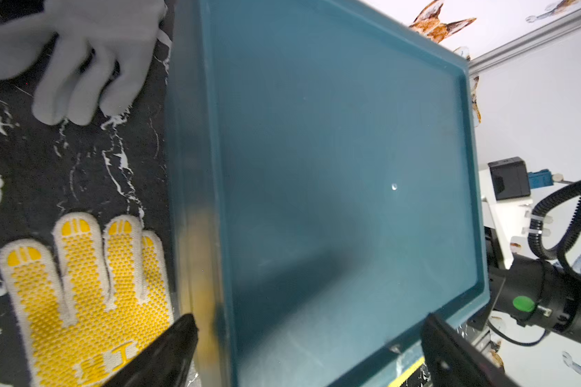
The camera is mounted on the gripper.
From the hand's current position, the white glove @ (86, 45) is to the left.
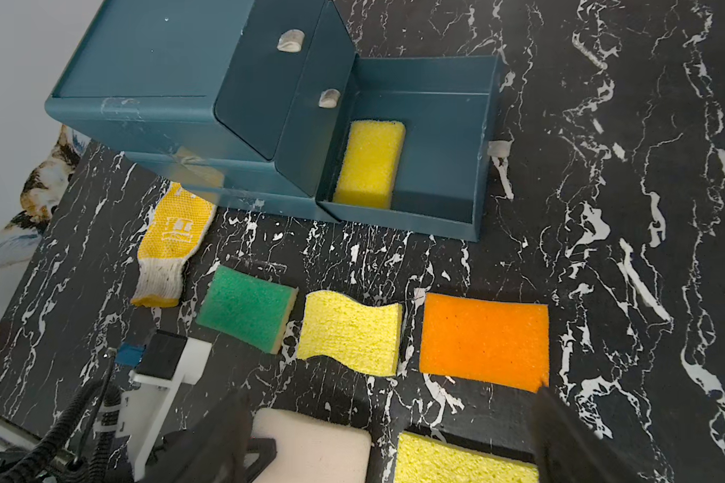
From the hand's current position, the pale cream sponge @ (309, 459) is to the left.
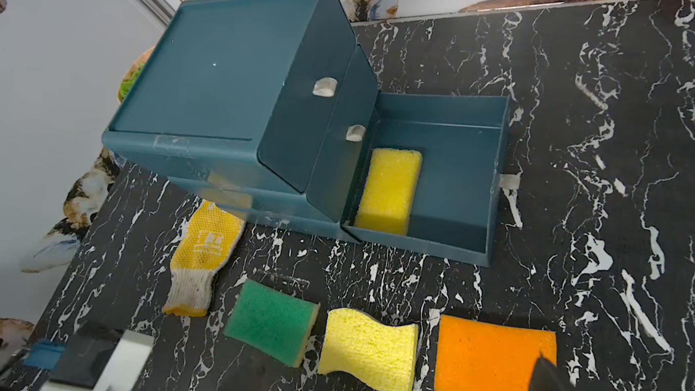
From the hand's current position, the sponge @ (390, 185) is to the left.
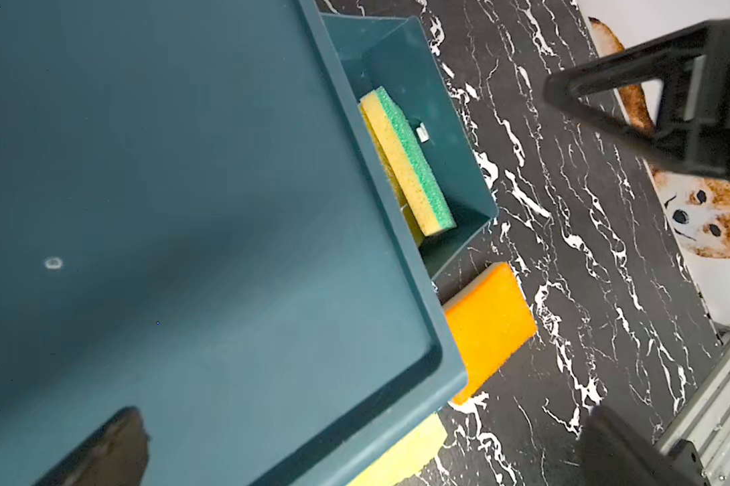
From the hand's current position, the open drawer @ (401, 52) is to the right.
